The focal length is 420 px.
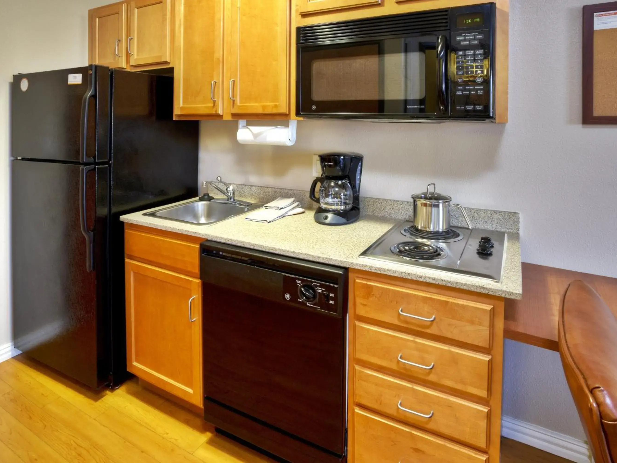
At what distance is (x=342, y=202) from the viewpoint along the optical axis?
72.0 inches

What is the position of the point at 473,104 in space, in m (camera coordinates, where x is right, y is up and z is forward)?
(0.52, 0.40, 1.34)

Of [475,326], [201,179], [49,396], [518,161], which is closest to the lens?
[475,326]

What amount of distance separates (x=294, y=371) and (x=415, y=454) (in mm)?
462

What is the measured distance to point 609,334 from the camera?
2.55ft

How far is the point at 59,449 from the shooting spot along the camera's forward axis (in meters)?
1.68

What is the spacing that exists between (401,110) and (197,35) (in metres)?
1.09

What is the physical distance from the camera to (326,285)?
4.50 feet

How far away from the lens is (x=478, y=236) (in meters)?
1.65

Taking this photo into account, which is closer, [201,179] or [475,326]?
[475,326]

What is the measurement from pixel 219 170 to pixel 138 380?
1.21 meters

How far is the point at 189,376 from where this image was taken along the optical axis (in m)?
1.82

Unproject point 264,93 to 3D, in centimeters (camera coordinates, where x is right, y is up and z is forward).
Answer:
(-19, 59, 180)

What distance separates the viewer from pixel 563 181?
1.58 metres

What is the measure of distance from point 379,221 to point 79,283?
1.43 metres

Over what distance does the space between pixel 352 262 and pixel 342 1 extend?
3.20 ft

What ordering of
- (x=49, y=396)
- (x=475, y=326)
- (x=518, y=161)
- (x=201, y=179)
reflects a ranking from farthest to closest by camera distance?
(x=201, y=179) → (x=49, y=396) → (x=518, y=161) → (x=475, y=326)

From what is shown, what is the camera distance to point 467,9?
4.33ft

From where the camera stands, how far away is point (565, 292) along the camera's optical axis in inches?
37.2

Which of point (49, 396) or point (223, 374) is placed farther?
point (49, 396)

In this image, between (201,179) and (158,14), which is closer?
(158,14)

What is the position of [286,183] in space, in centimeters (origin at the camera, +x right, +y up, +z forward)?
(-12, 25, 220)

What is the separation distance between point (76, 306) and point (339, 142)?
1.48 metres
